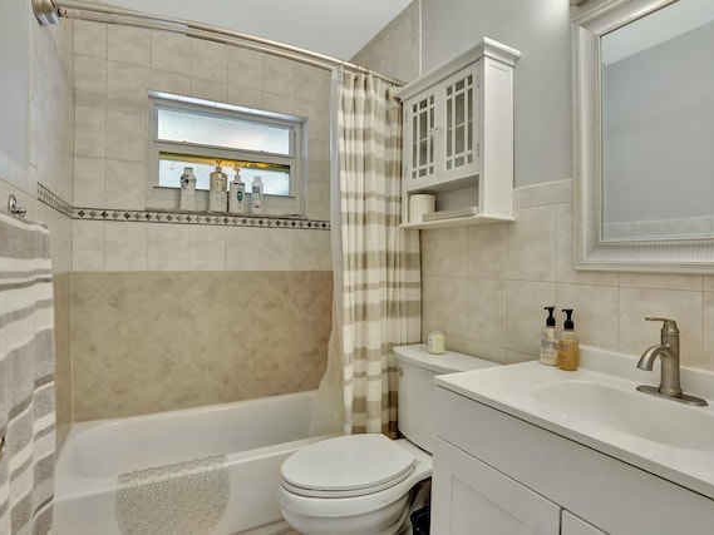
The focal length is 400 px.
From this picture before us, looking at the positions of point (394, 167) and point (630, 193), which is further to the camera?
point (394, 167)

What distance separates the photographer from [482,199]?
1.40 meters

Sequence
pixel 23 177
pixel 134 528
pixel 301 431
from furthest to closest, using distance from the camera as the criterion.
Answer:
pixel 301 431
pixel 134 528
pixel 23 177

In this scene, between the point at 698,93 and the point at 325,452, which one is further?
the point at 325,452

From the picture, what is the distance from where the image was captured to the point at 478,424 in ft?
3.09

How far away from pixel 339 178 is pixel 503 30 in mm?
854

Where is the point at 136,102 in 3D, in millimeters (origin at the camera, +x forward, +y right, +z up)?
(2019, -1101, 828)

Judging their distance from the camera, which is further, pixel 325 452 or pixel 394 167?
pixel 394 167

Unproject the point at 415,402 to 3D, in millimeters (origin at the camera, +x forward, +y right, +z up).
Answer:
(1628, 244, -558)

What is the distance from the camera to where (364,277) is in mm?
1818

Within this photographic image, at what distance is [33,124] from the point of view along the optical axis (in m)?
1.24

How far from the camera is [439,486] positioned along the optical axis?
1.07 metres

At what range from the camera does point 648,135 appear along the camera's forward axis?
106 centimetres

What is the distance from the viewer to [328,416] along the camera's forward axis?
1.89 m

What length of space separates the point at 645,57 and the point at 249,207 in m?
1.87

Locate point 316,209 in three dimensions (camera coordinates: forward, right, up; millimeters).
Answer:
(2431, -243, 352)

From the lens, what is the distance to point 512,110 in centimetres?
145

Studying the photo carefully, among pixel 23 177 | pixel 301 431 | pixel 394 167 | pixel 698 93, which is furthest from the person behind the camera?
pixel 301 431

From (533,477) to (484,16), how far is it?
1643 millimetres

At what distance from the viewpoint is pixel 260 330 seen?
7.45ft

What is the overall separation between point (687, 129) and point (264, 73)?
2047 mm

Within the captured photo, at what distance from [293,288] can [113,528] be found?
4.32 feet

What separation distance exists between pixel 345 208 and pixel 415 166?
37 centimetres
